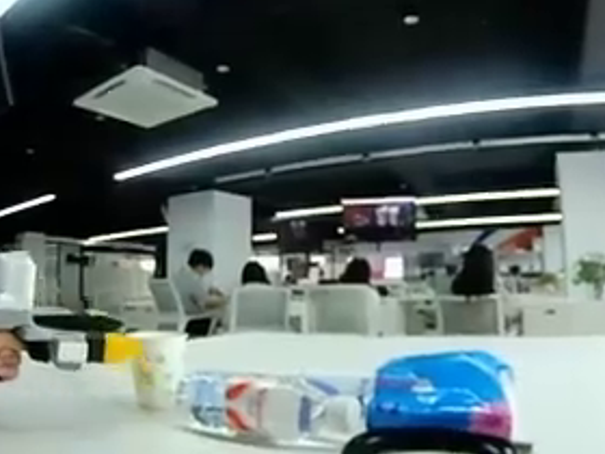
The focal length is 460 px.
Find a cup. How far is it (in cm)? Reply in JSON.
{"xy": [156, 370], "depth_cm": 50.1}
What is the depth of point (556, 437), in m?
0.344
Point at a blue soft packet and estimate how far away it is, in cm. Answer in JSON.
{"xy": [459, 392], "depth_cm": 38.4}
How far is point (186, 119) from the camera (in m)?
4.527
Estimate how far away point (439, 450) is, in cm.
35.2
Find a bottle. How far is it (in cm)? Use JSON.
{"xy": [258, 409], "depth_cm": 38.7}
